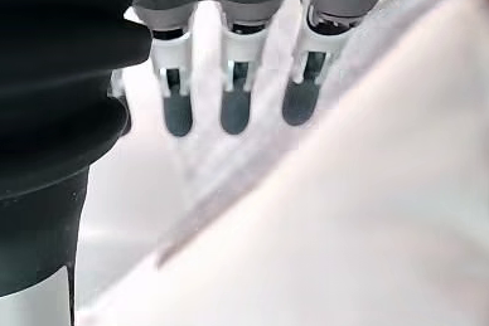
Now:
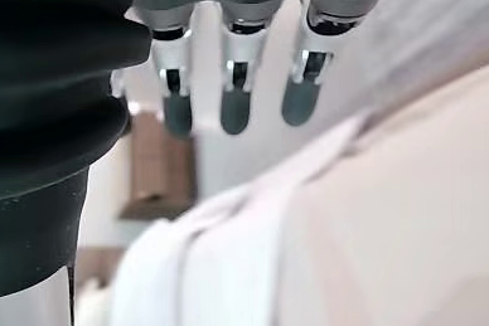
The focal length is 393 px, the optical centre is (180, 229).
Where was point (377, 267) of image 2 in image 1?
out of view
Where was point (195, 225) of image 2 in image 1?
out of view
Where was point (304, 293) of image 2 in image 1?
out of view
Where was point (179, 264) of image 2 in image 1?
out of view
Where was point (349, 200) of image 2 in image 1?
out of view
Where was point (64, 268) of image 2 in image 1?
on the gripper
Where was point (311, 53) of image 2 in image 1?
on the gripper
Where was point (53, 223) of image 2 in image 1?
on the gripper
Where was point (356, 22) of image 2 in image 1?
on the gripper
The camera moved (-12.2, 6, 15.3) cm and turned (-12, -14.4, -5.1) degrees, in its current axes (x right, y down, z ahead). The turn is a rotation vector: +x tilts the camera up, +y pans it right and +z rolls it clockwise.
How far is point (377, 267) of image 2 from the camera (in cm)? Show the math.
In image 1: out of view, so can't triangulate
Depth by eye ≈ 35.6 cm
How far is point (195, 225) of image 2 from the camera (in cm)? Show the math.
In image 1: out of view, so can't triangulate
Depth by eye ≈ 92.6 cm
